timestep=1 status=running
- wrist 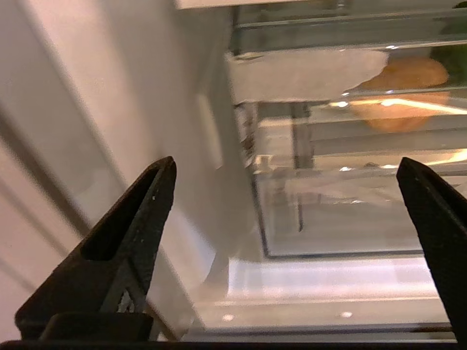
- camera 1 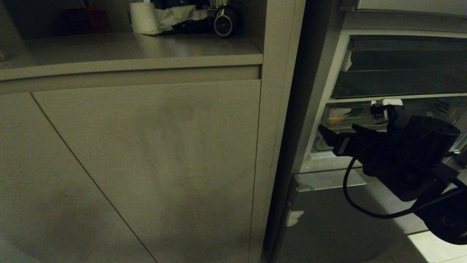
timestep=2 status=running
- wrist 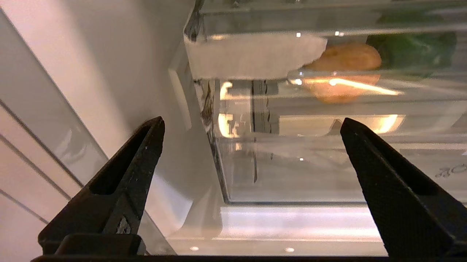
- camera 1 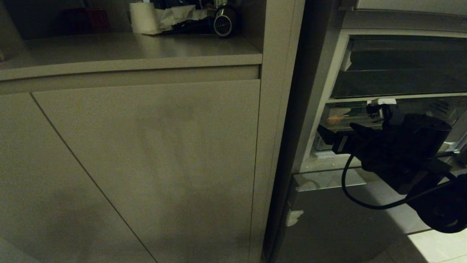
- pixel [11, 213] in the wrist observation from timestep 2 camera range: 23 cm.
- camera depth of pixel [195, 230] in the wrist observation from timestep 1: 19 cm.
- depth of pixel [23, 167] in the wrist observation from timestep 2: 17 cm.
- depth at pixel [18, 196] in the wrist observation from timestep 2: 21 cm.
